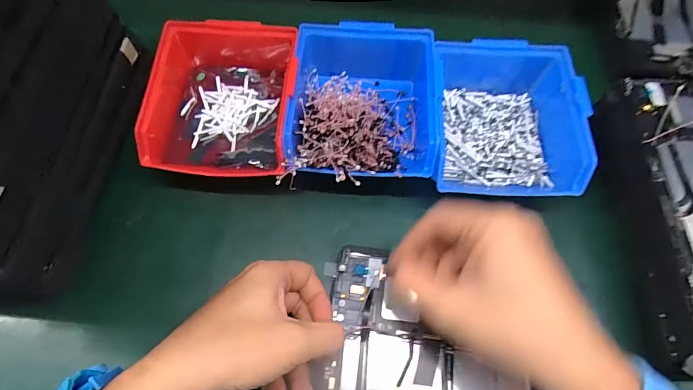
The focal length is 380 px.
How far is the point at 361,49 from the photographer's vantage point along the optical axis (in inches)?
14.81

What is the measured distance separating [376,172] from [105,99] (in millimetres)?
242

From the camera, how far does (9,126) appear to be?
24.2 cm

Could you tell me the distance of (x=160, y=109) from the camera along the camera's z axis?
339 mm

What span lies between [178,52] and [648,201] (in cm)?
42.6

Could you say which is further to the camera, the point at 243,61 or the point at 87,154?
the point at 243,61

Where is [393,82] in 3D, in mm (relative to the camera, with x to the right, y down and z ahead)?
(49, -117, 401)

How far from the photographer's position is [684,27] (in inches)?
17.20

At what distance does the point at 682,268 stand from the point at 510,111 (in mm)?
190

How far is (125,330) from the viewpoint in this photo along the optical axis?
0.312 m

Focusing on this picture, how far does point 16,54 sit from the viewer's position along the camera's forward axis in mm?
243

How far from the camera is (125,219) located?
1.097 ft

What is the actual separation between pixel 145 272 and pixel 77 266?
5.1cm

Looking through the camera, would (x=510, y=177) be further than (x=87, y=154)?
Yes

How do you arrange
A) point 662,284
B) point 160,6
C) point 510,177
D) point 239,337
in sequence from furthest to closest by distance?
point 160,6 → point 510,177 → point 662,284 → point 239,337

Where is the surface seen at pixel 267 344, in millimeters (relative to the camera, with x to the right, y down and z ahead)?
(-45, 86, 221)

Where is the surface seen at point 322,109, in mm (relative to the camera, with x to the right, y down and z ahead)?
(-21, -77, 348)

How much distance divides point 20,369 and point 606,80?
57.4cm

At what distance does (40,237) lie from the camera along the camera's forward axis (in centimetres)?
28.0

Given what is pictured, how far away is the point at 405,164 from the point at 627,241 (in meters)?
0.197

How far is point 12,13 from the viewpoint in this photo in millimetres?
239

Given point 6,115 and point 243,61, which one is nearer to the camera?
point 6,115

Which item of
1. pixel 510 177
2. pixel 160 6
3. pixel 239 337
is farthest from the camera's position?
pixel 160 6
